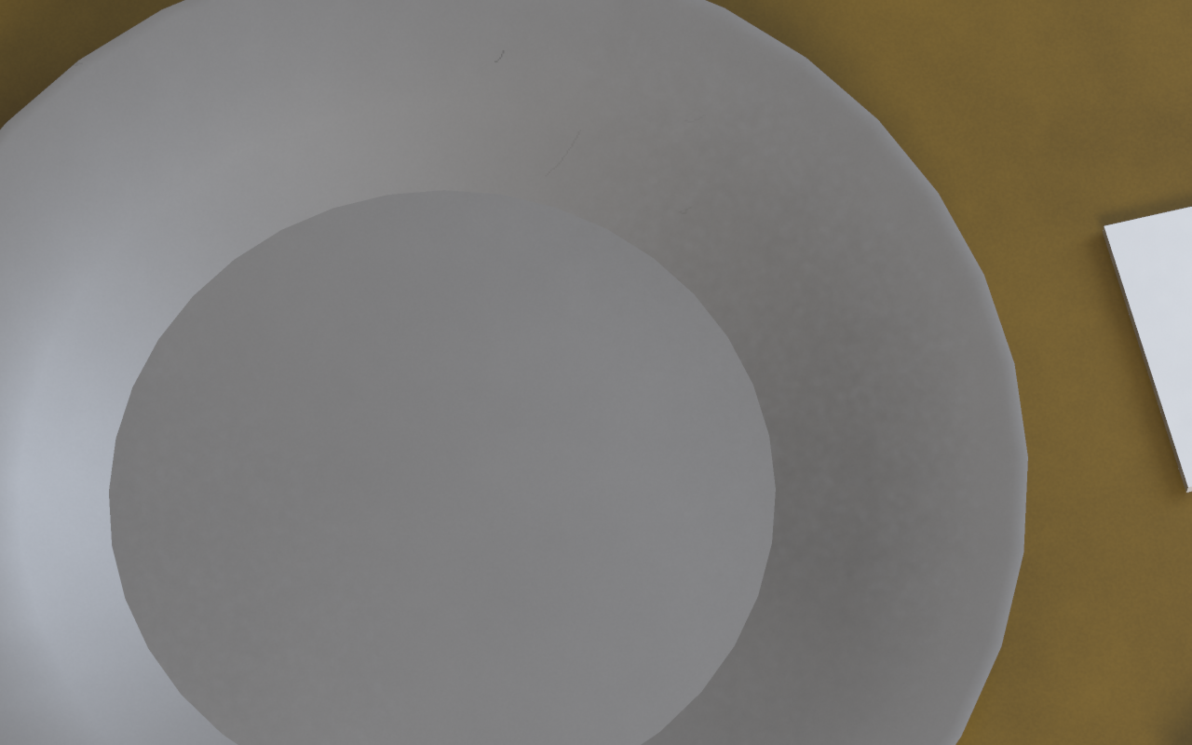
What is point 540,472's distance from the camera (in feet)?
3.267

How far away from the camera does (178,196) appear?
1.015m

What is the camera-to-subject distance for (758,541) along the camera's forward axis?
990 millimetres

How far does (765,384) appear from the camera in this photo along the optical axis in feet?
3.293

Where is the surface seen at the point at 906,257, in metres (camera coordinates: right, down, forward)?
(0.069, -0.025, 1.002)

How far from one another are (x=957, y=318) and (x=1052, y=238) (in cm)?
4.2

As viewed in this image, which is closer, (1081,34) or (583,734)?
(583,734)

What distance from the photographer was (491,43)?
1026 millimetres

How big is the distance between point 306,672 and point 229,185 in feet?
0.380

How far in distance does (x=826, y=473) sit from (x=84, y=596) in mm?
163

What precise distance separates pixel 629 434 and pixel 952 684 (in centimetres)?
9.4

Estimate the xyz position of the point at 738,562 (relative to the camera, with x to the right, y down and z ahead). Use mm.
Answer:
(31, 41, 988)

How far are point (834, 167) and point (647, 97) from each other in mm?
46

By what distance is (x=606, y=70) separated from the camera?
3.358ft

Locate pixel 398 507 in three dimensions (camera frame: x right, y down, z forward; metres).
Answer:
(-0.043, 0.030, 0.992)

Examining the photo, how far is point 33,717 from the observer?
3.155 feet

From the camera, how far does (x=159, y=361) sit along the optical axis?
1.006 metres

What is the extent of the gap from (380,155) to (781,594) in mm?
138

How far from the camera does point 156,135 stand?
1016 millimetres
